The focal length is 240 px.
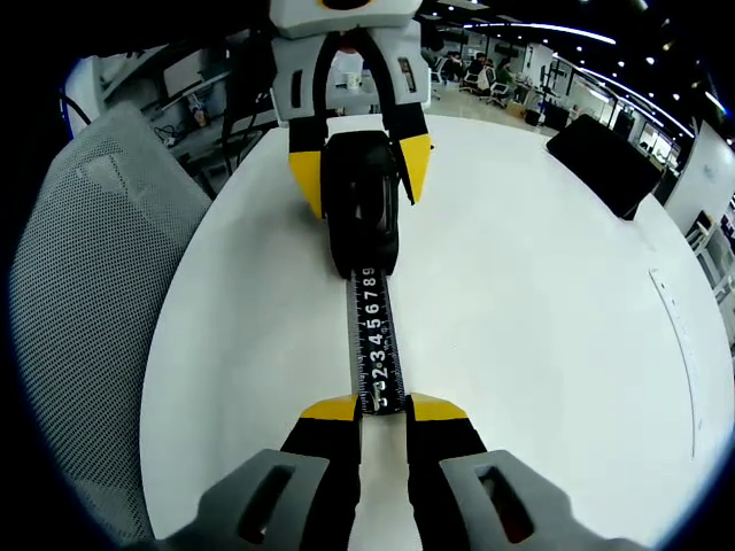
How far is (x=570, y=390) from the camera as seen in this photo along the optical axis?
116mm

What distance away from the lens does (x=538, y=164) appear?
308 mm

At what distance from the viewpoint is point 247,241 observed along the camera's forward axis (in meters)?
0.200

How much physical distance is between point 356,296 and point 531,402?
13.2 cm

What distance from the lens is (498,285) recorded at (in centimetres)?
16.9

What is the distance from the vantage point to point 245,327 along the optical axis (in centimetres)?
15.0

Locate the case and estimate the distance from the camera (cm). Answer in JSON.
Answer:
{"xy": [358, 201], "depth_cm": 12.9}

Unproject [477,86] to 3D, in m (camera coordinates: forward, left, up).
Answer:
(3.379, -1.988, 3.884)

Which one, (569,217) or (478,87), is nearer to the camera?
(569,217)

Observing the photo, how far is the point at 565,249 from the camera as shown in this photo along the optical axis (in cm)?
19.3

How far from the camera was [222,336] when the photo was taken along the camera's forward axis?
0.475 ft

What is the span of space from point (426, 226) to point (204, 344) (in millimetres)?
202

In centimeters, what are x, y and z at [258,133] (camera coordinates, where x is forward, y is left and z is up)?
(120.9, 75.0, 94.3)

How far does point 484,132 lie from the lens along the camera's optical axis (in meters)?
0.374

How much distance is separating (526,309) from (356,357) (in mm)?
126

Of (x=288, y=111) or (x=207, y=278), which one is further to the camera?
(x=207, y=278)

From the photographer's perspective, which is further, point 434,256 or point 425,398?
point 434,256

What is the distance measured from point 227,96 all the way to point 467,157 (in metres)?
1.160

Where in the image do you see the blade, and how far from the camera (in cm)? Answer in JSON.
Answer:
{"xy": [376, 338], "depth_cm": 13.6}
